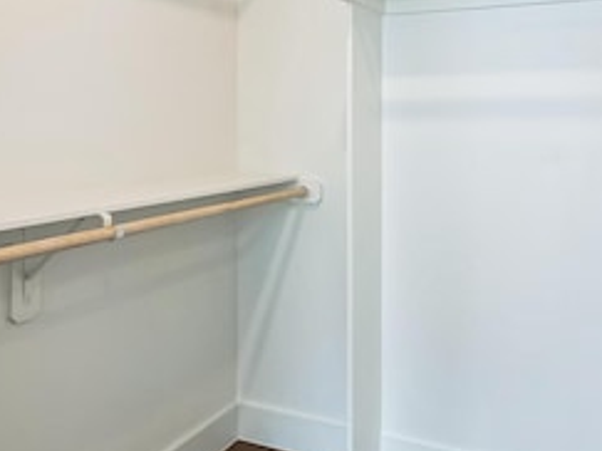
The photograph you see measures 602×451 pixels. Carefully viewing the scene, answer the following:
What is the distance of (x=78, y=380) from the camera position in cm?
185

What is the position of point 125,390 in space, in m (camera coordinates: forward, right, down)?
(2.04, -0.58, 0.51)

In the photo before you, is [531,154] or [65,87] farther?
[531,154]

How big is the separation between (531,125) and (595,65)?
276 mm

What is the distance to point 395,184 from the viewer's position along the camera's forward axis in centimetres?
219

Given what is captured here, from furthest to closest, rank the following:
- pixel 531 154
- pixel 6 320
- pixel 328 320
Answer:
pixel 328 320, pixel 531 154, pixel 6 320

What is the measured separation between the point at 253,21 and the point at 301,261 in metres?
1.02

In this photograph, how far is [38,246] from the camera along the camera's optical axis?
4.36 ft

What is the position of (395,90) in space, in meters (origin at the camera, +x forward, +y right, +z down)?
(2.12, 0.36, -0.53)

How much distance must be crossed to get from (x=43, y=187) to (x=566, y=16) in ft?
5.63

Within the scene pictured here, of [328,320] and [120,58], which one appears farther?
[328,320]

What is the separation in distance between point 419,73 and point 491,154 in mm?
391

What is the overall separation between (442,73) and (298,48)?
59 cm

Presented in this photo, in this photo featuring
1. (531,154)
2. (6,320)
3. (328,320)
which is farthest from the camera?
(328,320)

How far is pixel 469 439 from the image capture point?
2233 millimetres

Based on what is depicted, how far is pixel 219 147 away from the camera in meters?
2.34

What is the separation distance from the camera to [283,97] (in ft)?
7.63

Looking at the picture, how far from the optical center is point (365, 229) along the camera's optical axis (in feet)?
6.85

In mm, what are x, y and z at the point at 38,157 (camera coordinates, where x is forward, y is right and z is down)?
(1608, -732, -206)

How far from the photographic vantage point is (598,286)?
1948 millimetres

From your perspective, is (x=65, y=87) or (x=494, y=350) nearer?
(x=65, y=87)

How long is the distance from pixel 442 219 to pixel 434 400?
66cm

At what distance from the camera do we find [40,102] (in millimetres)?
1590
